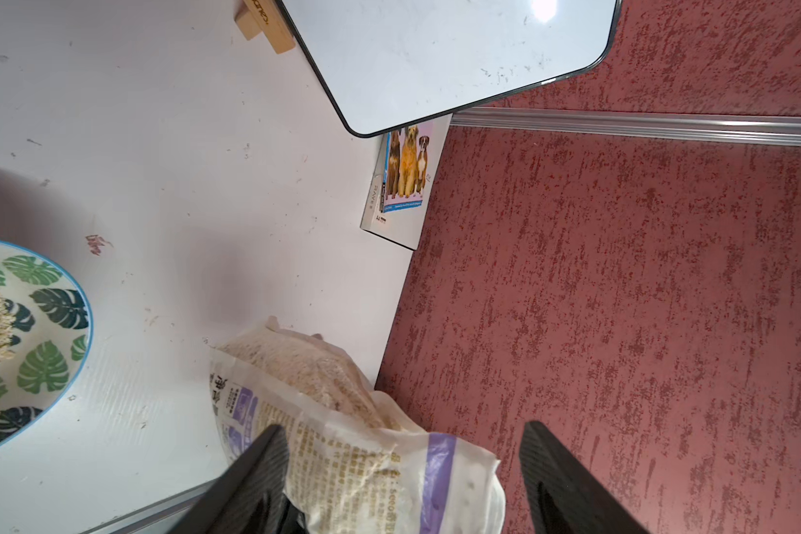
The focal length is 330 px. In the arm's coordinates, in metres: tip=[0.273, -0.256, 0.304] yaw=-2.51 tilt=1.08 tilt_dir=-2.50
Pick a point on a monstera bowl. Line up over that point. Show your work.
Monstera bowl: at (20, 389)
Going straight down, the gripper lands at: (19, 237)
Offset right in the picture ≈ -0.038 m
Offset up in the picture ≈ -0.076 m
Picture right, in the arm's axes = (cos(yaw), sin(yaw)) = (cos(-2.51), sin(-2.51)) = (-0.807, -0.590)
Picture up, in the arm's axes = (-sin(yaw), cos(yaw)) = (0.590, -0.807)
Move = offset right × picture right + offset up × picture up = -0.038 × (-0.807, -0.590) + (-0.076) × (0.590, -0.807) = (-0.014, 0.084) m
Target = tip + move = (0.273, -0.256) + (-0.014, 0.084) = (0.259, -0.172) m
Distance to move = √((-0.014)² + 0.084²) = 0.085 m
Lined up before the move (within 0.02 m)? 0.085 ≥ 0.02, so no
